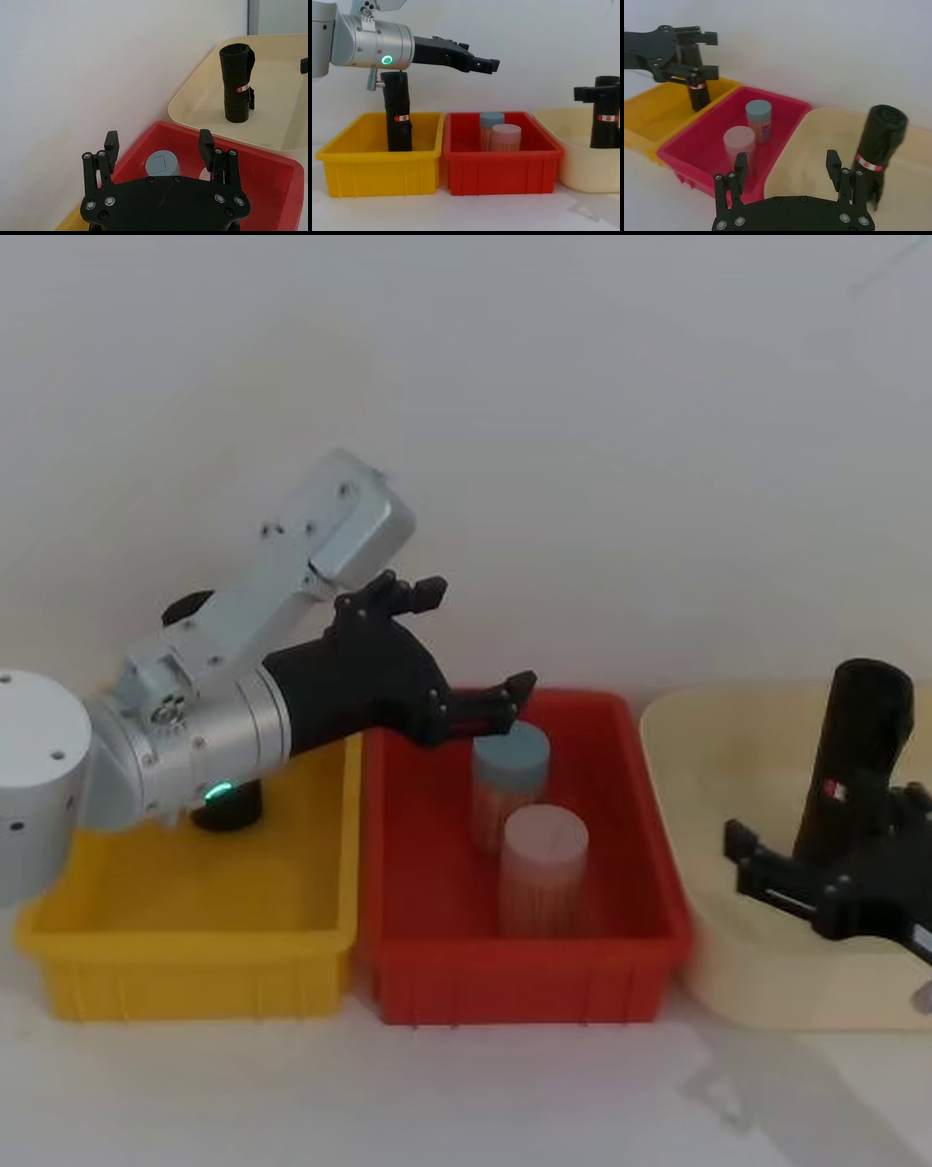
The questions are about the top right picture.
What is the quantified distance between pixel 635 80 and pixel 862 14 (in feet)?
2.045

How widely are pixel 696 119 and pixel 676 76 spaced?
14.0cm

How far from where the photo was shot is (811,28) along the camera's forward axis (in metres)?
0.320

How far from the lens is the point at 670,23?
47.1cm

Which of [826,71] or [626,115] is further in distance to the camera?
[626,115]

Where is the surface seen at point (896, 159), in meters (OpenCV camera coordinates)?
(0.219, 0.082, 0.347)

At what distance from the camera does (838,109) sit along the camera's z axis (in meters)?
0.368

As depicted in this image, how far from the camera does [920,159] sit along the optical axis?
1.065 feet

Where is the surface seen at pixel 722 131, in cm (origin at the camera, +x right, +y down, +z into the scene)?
(-12.3, 3.4, 40.9)

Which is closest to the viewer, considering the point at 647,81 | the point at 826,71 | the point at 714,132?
the point at 826,71

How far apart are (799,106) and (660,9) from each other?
414 millimetres

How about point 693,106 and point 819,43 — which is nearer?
point 819,43

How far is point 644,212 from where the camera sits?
0.284 metres

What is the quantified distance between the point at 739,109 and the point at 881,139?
0.320m

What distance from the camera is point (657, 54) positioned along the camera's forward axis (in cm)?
22.0

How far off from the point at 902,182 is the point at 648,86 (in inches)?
25.87

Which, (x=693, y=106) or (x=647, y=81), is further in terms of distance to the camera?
(x=647, y=81)

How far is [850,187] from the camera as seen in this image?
0.431ft

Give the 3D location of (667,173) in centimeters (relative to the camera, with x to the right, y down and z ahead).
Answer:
(-19.8, 10.4, 33.2)

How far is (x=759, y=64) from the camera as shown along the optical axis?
0.415 m

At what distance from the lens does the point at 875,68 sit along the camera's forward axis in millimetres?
303

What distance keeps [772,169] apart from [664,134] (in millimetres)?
288

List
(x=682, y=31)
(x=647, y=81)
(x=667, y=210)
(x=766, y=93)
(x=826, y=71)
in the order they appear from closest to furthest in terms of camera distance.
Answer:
(x=682, y=31) < (x=667, y=210) < (x=826, y=71) < (x=766, y=93) < (x=647, y=81)
